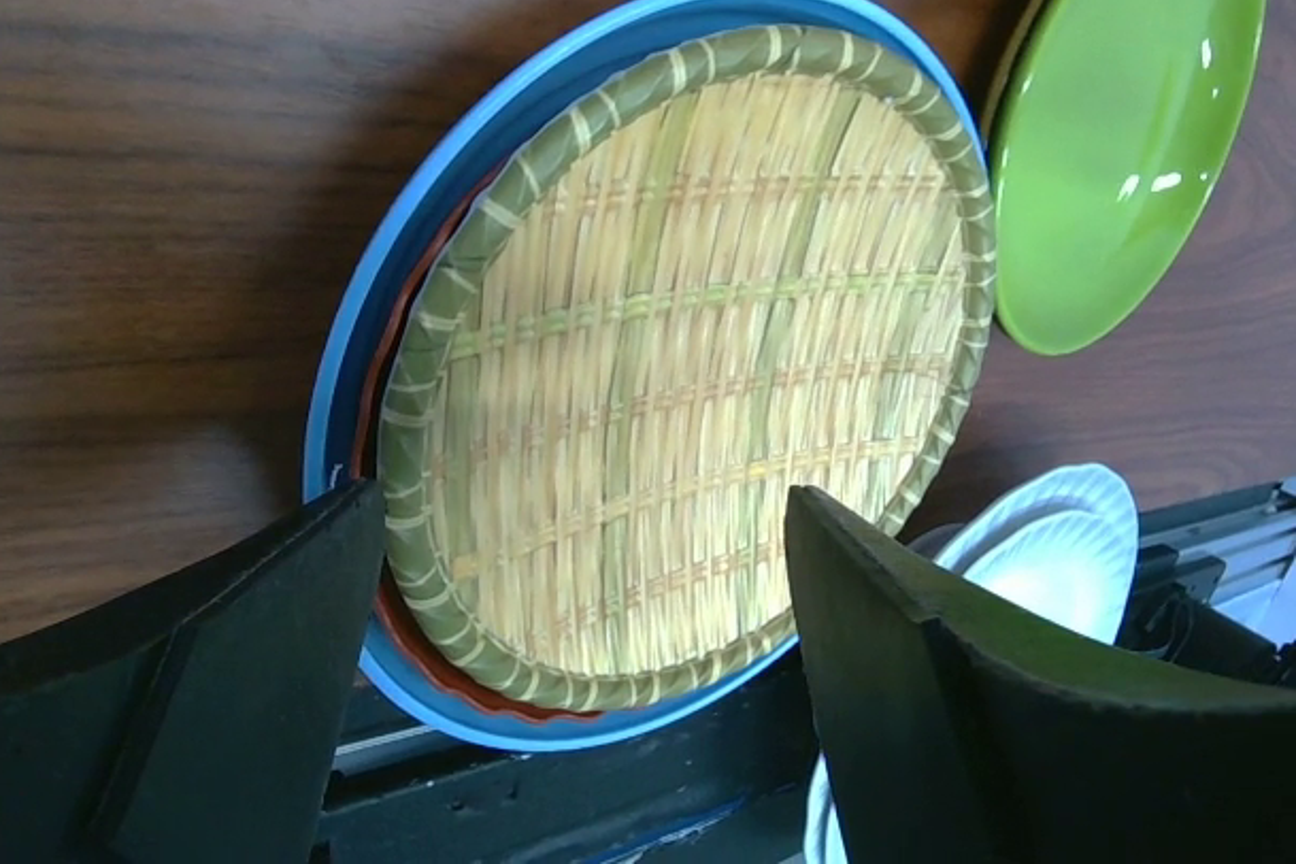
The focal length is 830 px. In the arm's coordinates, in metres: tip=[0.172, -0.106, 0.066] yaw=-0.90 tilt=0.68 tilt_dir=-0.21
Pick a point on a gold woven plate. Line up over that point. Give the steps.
Gold woven plate: at (711, 301)
Spot straight below the gripper: (504, 421)
Error right in the picture ≈ 0.057 m
Error up in the picture ≈ 0.015 m
Picture right, in the arm's axes = (cos(yaw), sin(yaw)) = (cos(-0.90), sin(-0.90)) = (0.622, -0.783)
Picture up, in the arm's axes = (-sin(yaw), cos(yaw)) = (0.783, 0.622)
Move = error right × picture right + error up × picture up = 0.057 × (0.622, -0.783) + 0.015 × (0.783, 0.622) = (0.047, -0.035) m
Goal = tip + move = (0.172, -0.106) + (0.047, -0.035) = (0.219, -0.141) m
Distance to move = √(0.047² + (-0.035)²) = 0.059 m
Lined up to begin with (within 0.02 m)? 0.059 ≥ 0.02, so no
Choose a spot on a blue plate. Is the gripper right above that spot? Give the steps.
Blue plate: at (679, 13)
Spot straight below the gripper: (504, 421)
Error right in the picture ≈ 0.038 m
Error up in the picture ≈ 0.078 m
Picture right, in the arm's axes = (cos(yaw), sin(yaw)) = (cos(-0.90), sin(-0.90)) = (0.622, -0.783)
Picture up, in the arm's axes = (-sin(yaw), cos(yaw)) = (0.783, 0.622)
Move = error right × picture right + error up × picture up = 0.038 × (0.622, -0.783) + 0.078 × (0.783, 0.622) = (0.085, 0.019) m
Goal = tip + move = (0.172, -0.106) + (0.085, 0.019) = (0.257, -0.087) m
Distance to move = √(0.085² + 0.019²) = 0.087 m
Lined up (within 0.02 m)? 0.087 ≥ 0.02, so no
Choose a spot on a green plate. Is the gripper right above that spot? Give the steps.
Green plate: at (1118, 113)
Spot straight below the gripper: (504, 421)
Error right in the picture ≈ 0.241 m
Error up in the picture ≈ 0.045 m
Picture right, in the arm's axes = (cos(yaw), sin(yaw)) = (cos(-0.90), sin(-0.90)) = (0.622, -0.783)
Picture up, in the arm's axes = (-sin(yaw), cos(yaw)) = (0.783, 0.622)
Move = error right × picture right + error up × picture up = 0.241 × (0.622, -0.783) + 0.045 × (0.783, 0.622) = (0.185, -0.161) m
Goal = tip + move = (0.172, -0.106) + (0.185, -0.161) = (0.357, -0.267) m
Distance to move = √(0.185² + (-0.161)²) = 0.245 m
Lined up (within 0.02 m)? 0.245 ≥ 0.02, so no
